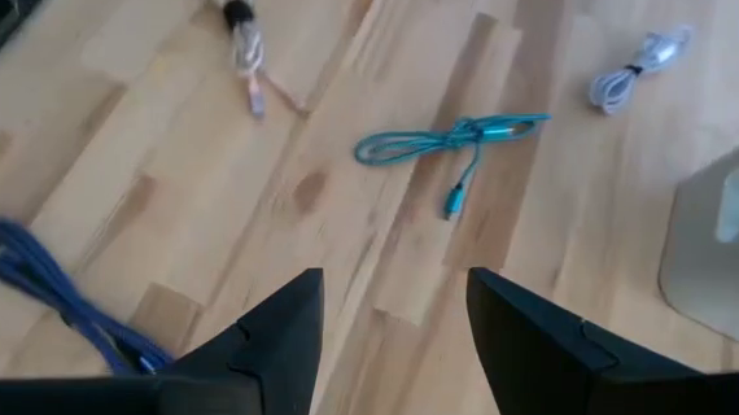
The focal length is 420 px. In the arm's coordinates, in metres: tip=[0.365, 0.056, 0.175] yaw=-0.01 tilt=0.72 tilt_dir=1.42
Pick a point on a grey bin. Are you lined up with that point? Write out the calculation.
Grey bin: pixel (712, 267)
Where the gripper would land, going straight down: (344, 333)
Gap right in the picture ~ 0.240 m
Gap up in the picture ~ 0.042 m
Picture right, in the arm's axes = (cos(yaw), sin(yaw)) = (cos(-0.01), sin(-0.01)) = (1.000, -0.010)
Picture up, in the arm's axes = (-sin(yaw), cos(yaw)) = (0.010, 1.000)
Move = gap right * picture right + gap up * picture up = 0.240 * (1.000, -0.010) + 0.042 * (0.010, 1.000) = (0.240, 0.040) m
Goal = tip + move = (0.365, 0.056) + (0.240, 0.040) = (0.605, 0.096) m
Length of the move = sqrt(0.240**2 + 0.040**2) = 0.243 m
Lined up (within 0.02 m)? 0.243 >= 0.02, so no
